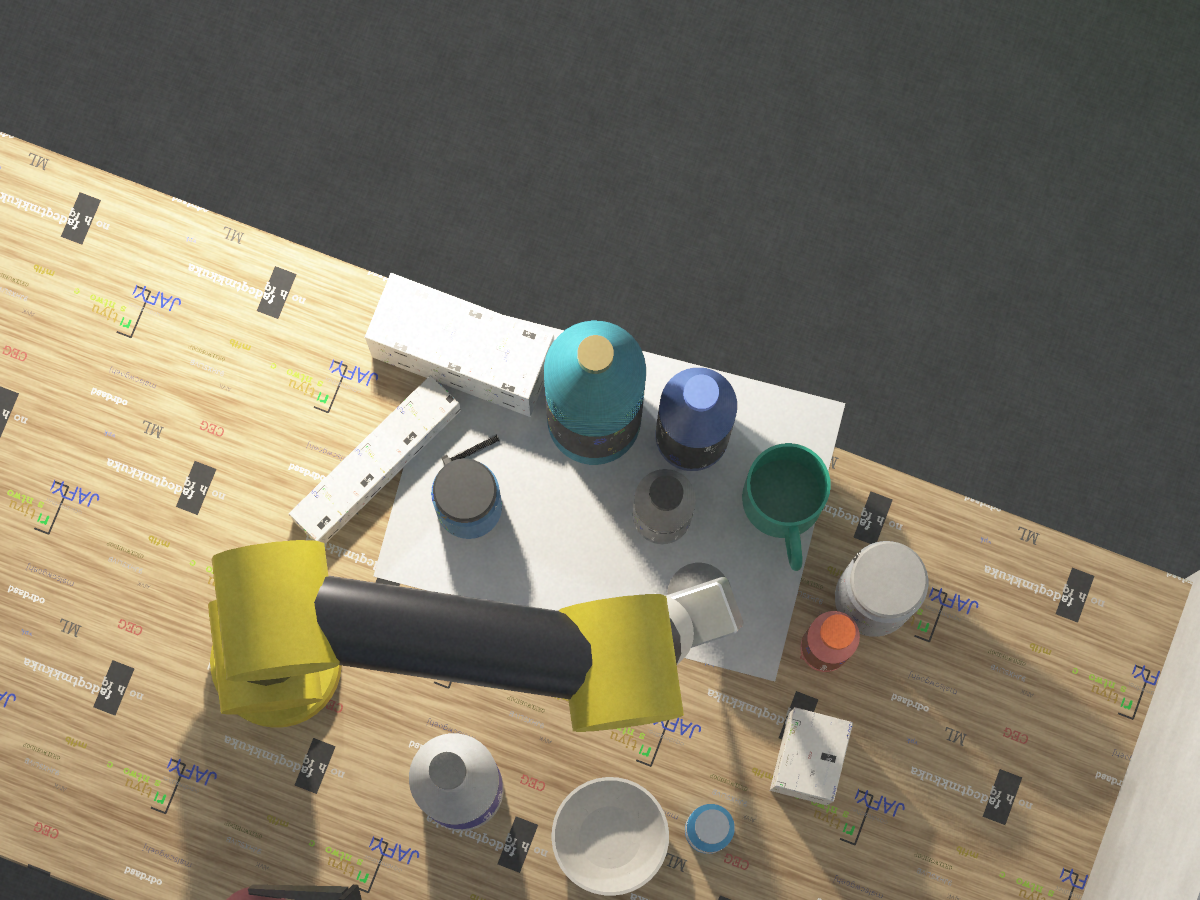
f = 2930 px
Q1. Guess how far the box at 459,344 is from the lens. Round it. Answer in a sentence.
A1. The estimated depth of the box at 459,344 from the camera is 2.7 m.

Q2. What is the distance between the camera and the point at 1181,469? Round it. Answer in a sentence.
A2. In this image, the depth of the point at 1181,469 is roughly 3.6 m.

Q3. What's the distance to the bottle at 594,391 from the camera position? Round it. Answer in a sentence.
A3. As far as I can tell, the bottle at 594,391 is 2.5 m from the camera.

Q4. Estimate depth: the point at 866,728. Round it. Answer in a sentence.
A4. The point at 866,728 has a depth from the camera of 2.7 m.

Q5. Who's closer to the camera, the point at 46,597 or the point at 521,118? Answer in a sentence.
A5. Between the point at 521,118 and the point at 46,597, the nearer to the camera turns out to be the point at 46,597.

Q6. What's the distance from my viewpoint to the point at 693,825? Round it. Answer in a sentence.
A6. Along the camera's viewing axis, the point at 693,825 is 2.6 m out.

